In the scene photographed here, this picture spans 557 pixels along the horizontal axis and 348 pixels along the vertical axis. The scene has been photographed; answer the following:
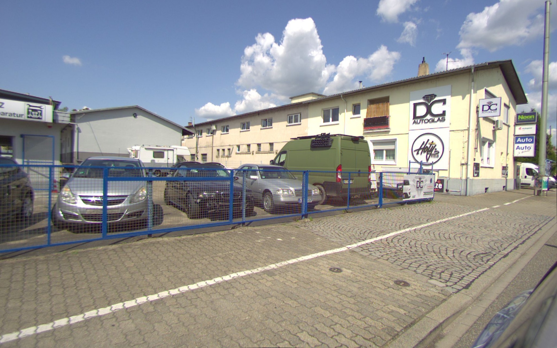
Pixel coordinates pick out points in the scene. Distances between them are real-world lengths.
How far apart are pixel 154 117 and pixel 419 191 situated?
2943cm

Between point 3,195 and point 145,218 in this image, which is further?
point 145,218

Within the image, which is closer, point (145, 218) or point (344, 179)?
point (145, 218)

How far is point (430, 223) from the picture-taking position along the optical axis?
7.71 m

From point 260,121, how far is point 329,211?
2436 cm

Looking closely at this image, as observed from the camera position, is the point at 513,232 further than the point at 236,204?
Yes

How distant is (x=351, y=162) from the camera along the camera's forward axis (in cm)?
1052

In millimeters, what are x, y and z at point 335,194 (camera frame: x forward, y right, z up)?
(10307, 2177, -819)

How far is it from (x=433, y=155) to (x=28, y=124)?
20.9 m

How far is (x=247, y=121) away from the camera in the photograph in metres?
34.3

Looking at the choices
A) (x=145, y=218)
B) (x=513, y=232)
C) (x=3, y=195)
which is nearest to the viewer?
(x=3, y=195)

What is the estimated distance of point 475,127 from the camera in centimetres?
1668

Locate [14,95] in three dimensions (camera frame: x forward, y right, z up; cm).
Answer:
(5807, -5245, 1460)

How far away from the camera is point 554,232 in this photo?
7384 mm

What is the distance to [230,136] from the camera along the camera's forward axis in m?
37.0

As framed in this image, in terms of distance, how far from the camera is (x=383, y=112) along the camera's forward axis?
20735mm

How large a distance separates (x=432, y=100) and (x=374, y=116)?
4.00 m

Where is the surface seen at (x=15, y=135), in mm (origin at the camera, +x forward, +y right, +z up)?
(10853, -9763, 1260)

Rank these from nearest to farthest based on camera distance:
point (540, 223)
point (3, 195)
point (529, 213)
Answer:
point (3, 195)
point (540, 223)
point (529, 213)

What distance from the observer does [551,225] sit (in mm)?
8208

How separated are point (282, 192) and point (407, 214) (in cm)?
402

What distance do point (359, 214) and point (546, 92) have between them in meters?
18.9

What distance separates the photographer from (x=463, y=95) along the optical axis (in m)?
17.1
